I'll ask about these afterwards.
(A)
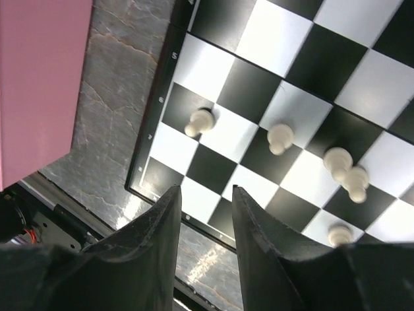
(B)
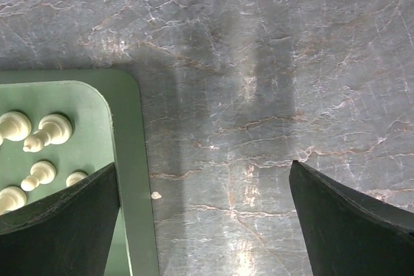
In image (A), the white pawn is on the right.
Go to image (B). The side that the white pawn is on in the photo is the left.
